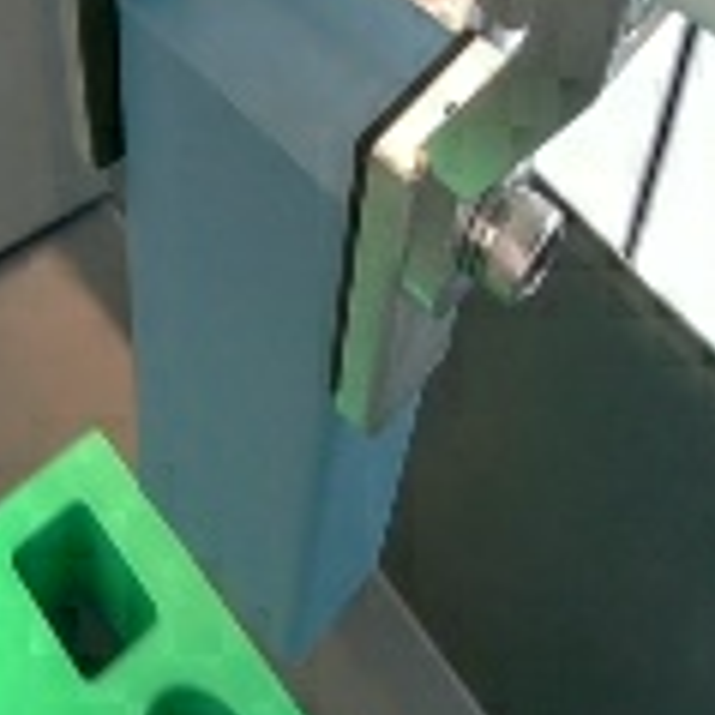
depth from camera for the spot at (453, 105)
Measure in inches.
Around 4.6 inches.
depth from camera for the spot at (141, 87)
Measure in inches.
Around 5.5 inches.
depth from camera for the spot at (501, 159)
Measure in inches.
Around 4.3 inches.
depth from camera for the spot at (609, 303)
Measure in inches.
Around 13.5 inches.
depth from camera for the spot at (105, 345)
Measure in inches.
Around 18.1 inches.
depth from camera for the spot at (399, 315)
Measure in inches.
Around 4.9 inches.
